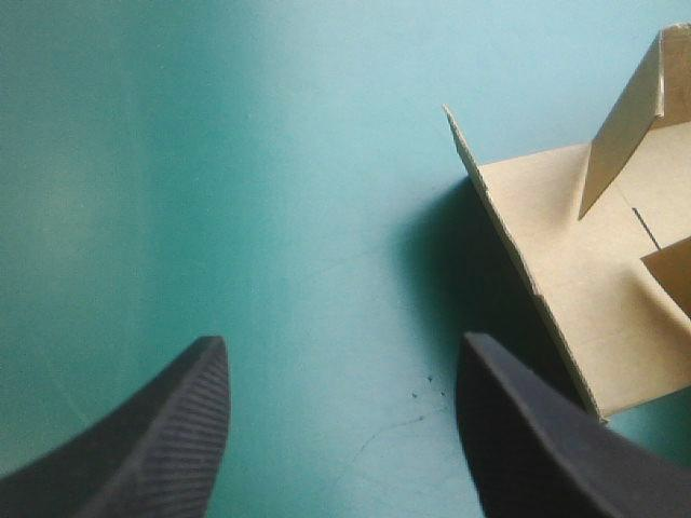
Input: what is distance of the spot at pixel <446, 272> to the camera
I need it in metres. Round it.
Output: 0.34
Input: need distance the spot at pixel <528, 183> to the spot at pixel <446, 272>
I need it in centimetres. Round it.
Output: 9
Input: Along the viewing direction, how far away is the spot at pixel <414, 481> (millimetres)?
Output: 282
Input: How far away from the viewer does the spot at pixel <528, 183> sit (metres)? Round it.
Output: 0.36
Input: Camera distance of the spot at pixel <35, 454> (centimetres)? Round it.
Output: 27
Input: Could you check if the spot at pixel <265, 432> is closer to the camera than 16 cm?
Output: No.
